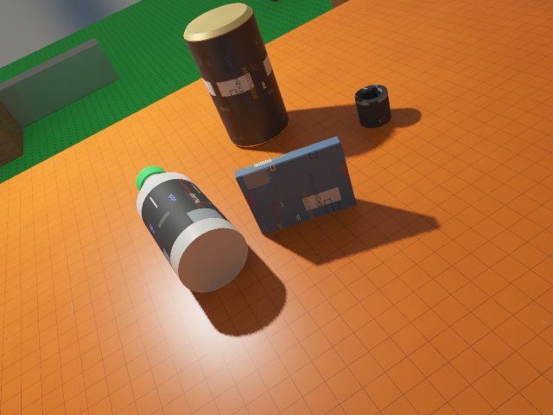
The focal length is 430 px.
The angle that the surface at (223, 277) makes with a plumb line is 0°.
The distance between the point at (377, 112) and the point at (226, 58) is 14 centimeters.
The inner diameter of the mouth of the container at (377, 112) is 2 centimeters.
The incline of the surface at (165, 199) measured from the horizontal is 5°.
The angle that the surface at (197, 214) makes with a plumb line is 71°.
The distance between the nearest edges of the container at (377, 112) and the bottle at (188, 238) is 16 centimeters.
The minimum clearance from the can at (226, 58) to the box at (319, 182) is 11 centimeters.
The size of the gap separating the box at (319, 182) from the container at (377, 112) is 9 centimeters.
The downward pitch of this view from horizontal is 40°.
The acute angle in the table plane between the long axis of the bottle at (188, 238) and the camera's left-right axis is 57°.
